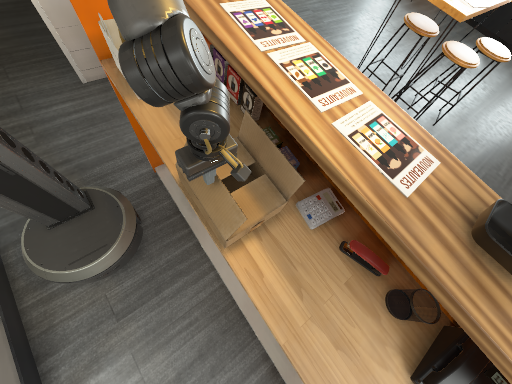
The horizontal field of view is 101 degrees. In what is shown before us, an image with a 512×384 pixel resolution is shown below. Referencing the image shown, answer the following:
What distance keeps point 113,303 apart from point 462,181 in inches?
65.05

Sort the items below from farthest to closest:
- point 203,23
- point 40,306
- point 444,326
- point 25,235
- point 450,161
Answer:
1. point 40,306
2. point 25,235
3. point 444,326
4. point 203,23
5. point 450,161

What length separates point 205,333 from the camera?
1.265 metres

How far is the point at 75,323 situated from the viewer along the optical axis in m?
1.179

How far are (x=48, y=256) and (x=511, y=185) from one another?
159.25 inches

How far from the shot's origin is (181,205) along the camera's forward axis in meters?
1.486

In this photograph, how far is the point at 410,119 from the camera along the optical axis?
517 mm

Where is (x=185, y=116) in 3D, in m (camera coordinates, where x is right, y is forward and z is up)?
(-0.093, 0.278, 0.099)

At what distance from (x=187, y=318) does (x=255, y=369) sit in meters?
0.493

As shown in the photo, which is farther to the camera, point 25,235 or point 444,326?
point 25,235

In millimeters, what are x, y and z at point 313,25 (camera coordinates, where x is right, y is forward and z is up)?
(813, 3001, 2355)

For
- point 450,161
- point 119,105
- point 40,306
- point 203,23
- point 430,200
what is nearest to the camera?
point 430,200

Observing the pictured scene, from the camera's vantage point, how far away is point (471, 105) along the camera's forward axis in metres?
2.848

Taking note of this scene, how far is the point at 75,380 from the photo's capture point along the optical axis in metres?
1.085

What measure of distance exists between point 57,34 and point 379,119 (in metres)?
2.232

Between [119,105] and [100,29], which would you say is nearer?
[100,29]

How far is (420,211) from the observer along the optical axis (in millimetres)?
403

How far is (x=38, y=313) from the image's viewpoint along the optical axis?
1.169m

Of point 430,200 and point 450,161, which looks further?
point 450,161

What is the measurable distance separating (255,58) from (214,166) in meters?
0.296

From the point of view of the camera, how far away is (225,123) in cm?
29.3

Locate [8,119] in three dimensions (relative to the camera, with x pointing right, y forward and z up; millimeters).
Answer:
(-1881, 1612, 551)

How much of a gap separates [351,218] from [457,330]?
397mm
